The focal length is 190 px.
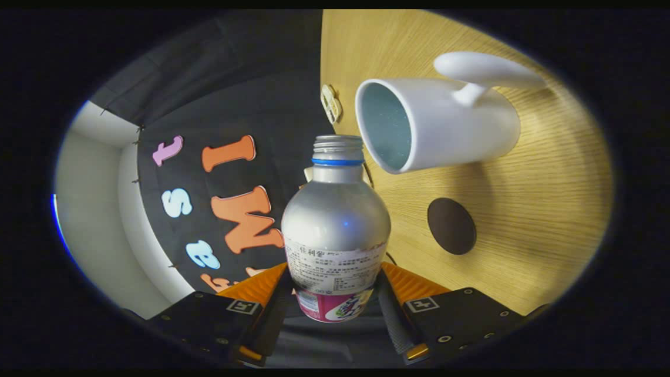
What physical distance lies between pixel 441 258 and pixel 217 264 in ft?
3.63

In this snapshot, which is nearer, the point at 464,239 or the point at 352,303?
the point at 352,303

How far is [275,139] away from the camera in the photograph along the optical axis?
0.81 meters

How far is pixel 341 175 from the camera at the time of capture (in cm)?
10.1

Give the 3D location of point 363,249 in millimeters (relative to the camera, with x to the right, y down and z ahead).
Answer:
(15, 36, 94)

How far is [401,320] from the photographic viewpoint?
0.07 m

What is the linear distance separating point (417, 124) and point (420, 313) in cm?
11.1

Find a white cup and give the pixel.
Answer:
(445, 124)

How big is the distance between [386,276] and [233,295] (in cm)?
9.8

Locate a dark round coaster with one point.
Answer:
[451,225]

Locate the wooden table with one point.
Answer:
(534, 213)

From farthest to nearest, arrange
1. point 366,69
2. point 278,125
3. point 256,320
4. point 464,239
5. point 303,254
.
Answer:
1. point 278,125
2. point 366,69
3. point 464,239
4. point 303,254
5. point 256,320

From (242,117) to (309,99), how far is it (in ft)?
1.04

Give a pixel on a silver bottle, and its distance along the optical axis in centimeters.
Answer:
(335, 224), 9.1 centimeters

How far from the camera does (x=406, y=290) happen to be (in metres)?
0.09

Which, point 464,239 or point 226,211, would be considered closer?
point 464,239

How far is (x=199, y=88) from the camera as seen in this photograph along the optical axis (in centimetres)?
65.6

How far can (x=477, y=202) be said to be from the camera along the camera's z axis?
17.9cm

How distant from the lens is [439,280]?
0.953 ft

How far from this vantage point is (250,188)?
836 millimetres

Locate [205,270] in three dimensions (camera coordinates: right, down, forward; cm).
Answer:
(-78.5, 56.3, 87.0)
